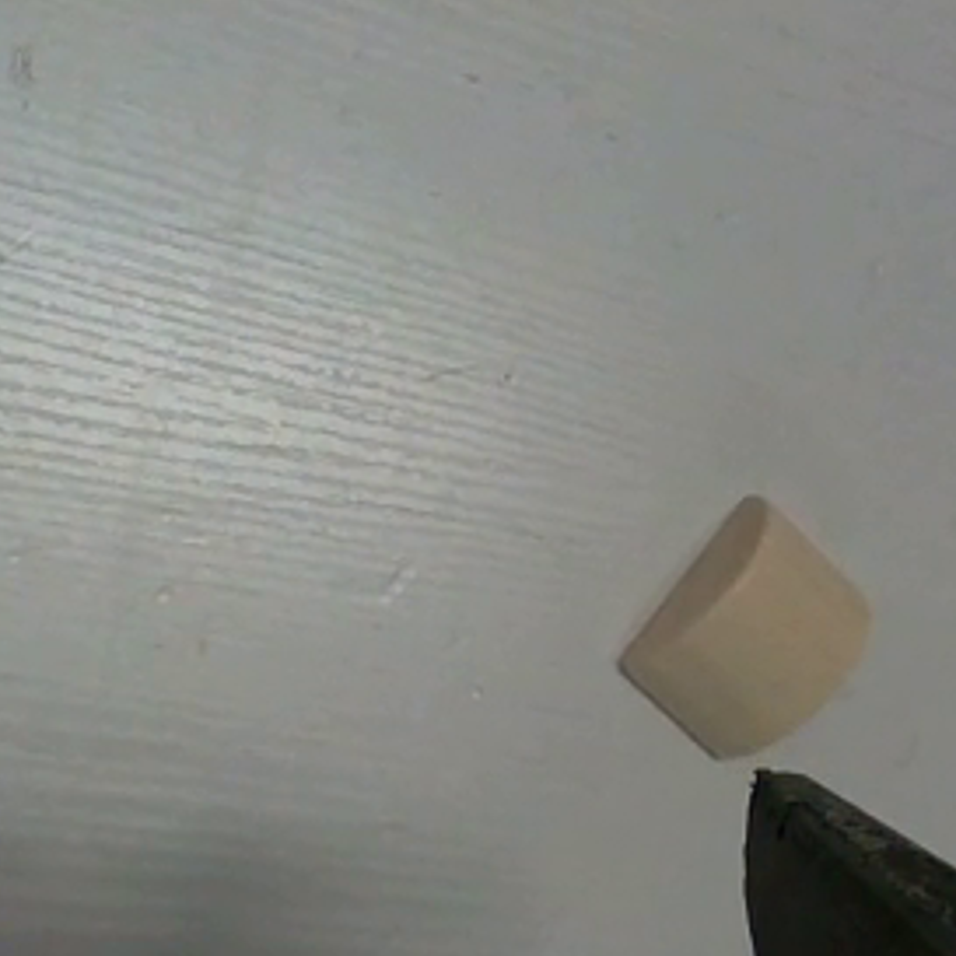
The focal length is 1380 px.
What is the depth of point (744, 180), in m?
0.27
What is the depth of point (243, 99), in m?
0.24
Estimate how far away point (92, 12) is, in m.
0.23
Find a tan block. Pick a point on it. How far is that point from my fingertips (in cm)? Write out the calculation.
Where the fingertips would meet: pixel (358, 802), depth: about 14.9 cm
Tan block: pixel (747, 628), depth: about 24.8 cm
Ahead = object depth - fingertip depth = 24.8 - 14.9 = 9.9 cm
Right of the fingertips: about 6.7 cm
Down from the fingertips: about -2.0 cm
Straight-line distance = sqrt(ahead^2 + right^2 + down^2) = sqrt(9.9^2 + 6.7^2 + (-2.0)^2) = 12.1 cm
